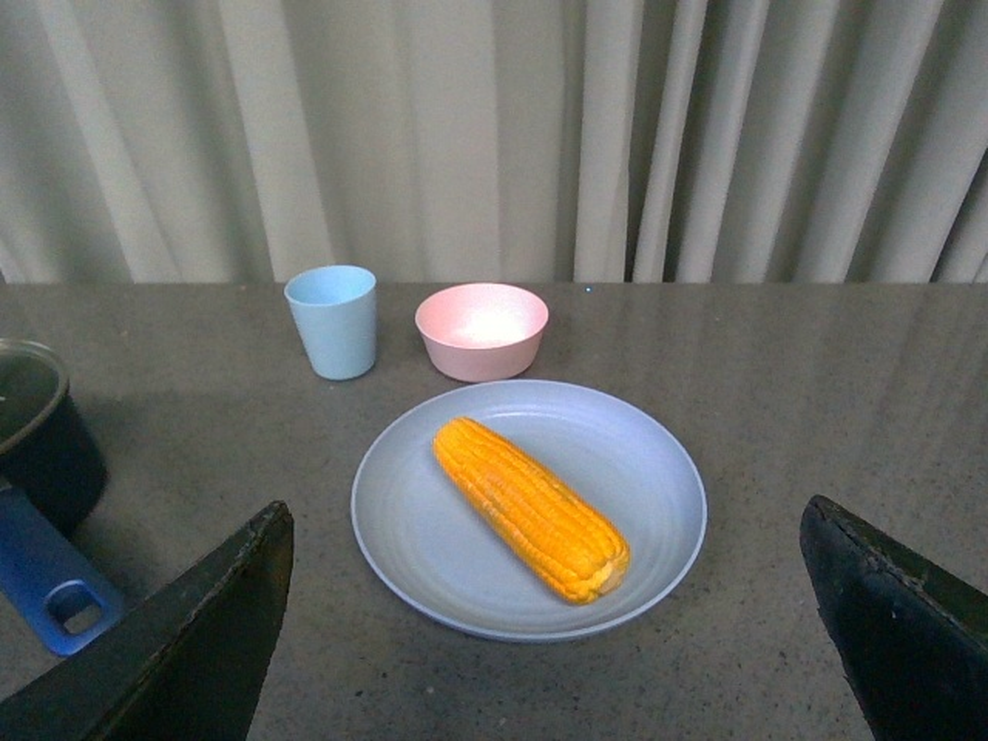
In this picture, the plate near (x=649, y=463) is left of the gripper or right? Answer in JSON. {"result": "right"}
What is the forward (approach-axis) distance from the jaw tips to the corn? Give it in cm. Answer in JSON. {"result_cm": 19.2}
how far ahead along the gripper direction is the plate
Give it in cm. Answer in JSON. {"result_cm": 26.4}
